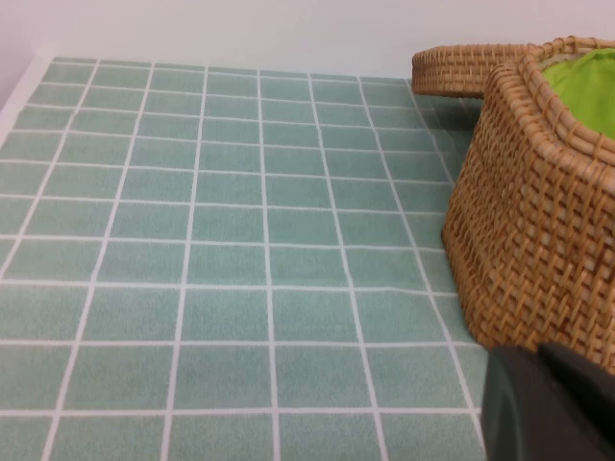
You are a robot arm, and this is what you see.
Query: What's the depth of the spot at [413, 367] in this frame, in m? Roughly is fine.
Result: 0.35 m.
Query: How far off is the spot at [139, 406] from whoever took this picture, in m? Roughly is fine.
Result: 0.30 m.
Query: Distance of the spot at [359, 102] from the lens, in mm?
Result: 621 mm.
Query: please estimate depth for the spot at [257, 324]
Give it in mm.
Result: 354 mm.
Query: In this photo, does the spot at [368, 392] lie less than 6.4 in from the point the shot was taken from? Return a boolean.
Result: False
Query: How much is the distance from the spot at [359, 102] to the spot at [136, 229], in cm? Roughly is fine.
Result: 31 cm.
